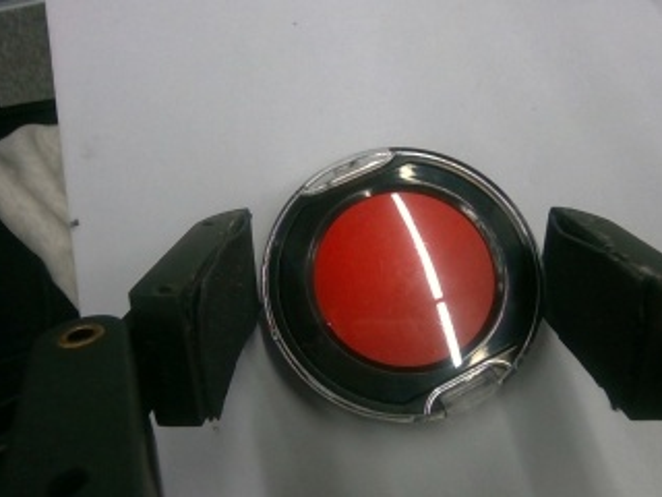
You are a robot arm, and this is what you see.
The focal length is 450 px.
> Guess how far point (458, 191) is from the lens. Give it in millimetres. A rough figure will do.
Roughly 94 mm.
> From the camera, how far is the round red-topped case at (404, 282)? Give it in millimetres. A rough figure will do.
It's about 89 mm away.
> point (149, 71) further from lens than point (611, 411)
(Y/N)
Y
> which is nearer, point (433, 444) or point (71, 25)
Point (433, 444).
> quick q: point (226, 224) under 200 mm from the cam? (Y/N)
Y
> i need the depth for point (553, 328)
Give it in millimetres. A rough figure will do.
About 87 mm.
